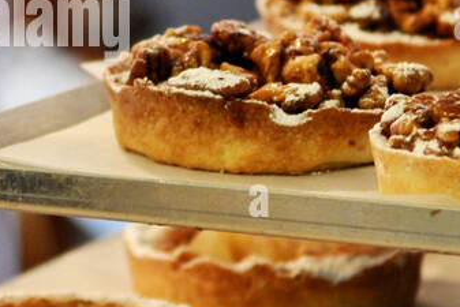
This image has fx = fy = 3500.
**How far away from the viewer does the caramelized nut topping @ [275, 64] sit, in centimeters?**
That's 124.2 centimeters.

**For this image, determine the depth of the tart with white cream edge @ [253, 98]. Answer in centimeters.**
Maybe 121.2 centimeters.

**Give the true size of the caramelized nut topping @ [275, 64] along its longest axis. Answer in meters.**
My estimate is 0.107 meters.

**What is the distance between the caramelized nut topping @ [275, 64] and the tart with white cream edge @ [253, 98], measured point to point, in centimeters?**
My estimate is 3.4 centimeters.

